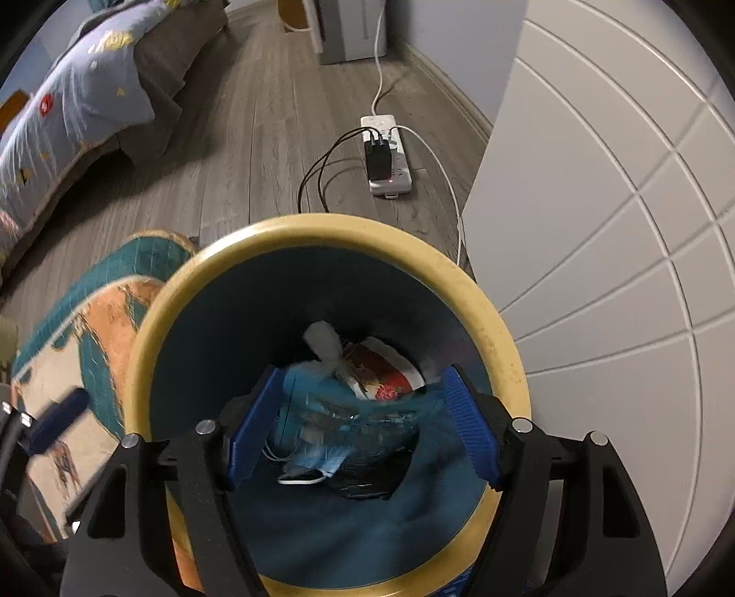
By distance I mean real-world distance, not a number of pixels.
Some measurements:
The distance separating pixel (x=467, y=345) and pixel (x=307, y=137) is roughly 59.9 cm.
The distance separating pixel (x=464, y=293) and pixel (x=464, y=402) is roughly 6.8 cm.
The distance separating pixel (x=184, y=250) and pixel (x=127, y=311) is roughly 9.7 cm.
